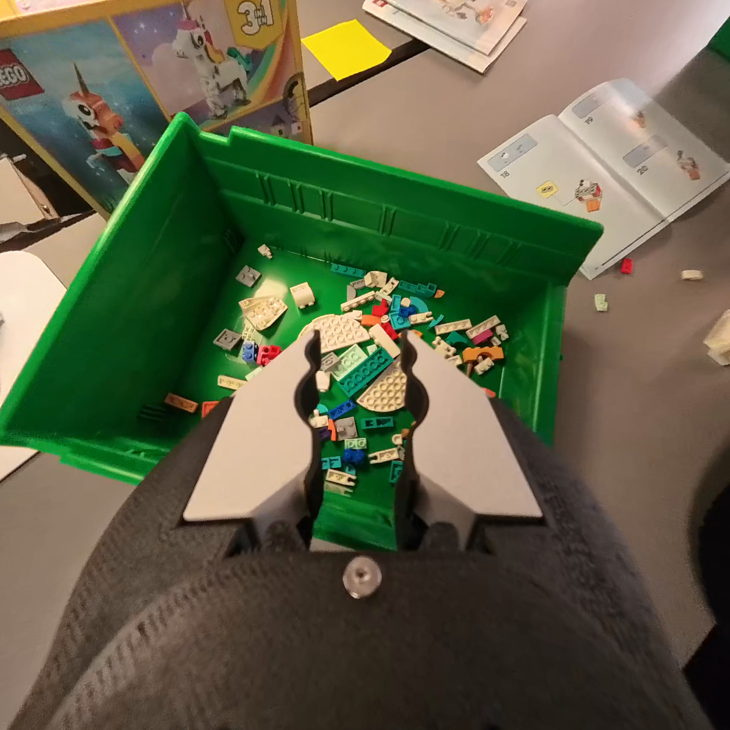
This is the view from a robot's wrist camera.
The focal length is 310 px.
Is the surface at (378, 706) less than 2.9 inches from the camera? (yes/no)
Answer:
yes
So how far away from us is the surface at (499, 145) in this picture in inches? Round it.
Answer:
13 inches
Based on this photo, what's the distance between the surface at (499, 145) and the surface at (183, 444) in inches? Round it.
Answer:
16 inches
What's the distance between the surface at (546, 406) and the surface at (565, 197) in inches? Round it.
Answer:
10 inches
